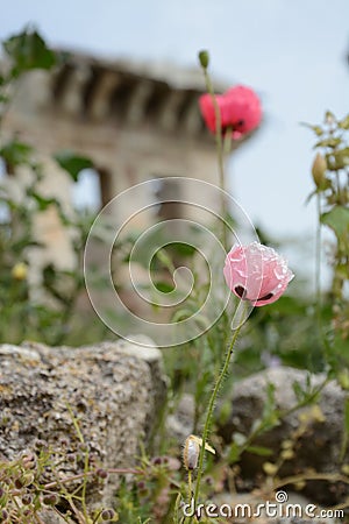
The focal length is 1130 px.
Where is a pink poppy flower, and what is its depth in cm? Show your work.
Position in the image: (256, 274)
Edges: (227, 257), (285, 289)
Size in the image = √((285 - 227)² + (289 - 257)²) = 66 px
Actual size ≈ 4.7 cm
Depth = focal length · actual size / size in the image = 1130 · 4.7 / 66 = 80.5 cm
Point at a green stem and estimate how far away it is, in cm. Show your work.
Position in the image: (211, 413)
Edges: (190, 521), (241, 323)
Size in the image = √((241 - 190)² + (521 - 323)²) = 204 px
Actual size ≈ 14.6 cm
Depth = focal length · actual size / size in the image = 1130 · 14.6 / 204 = 80.9 cm
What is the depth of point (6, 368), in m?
0.948
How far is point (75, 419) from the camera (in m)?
0.911
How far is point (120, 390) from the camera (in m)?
0.975
